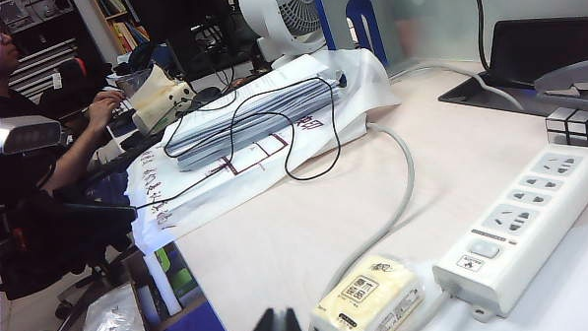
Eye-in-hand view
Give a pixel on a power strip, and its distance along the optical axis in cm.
[524, 228], 35 cm
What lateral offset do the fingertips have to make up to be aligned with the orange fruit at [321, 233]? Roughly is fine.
I'd need a view that shows the orange fruit, and this one doesn't.
